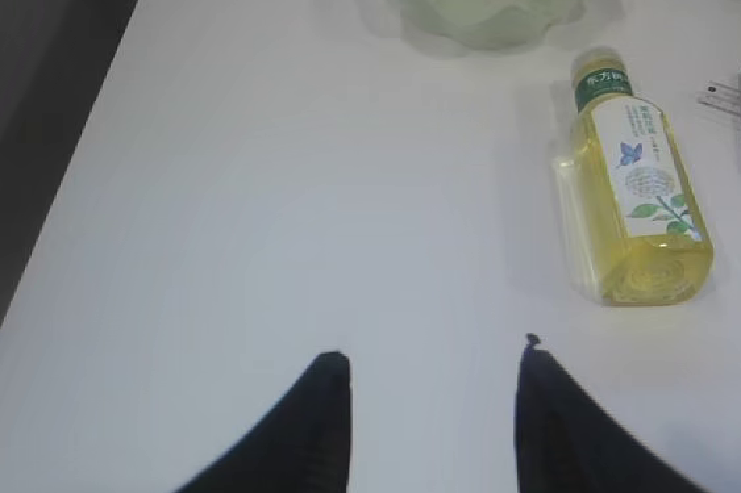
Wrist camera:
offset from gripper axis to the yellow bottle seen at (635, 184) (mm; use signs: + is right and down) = [123, 44]
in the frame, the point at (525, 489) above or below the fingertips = below
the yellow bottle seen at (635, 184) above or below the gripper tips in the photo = above
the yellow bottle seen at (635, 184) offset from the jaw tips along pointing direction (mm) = 272
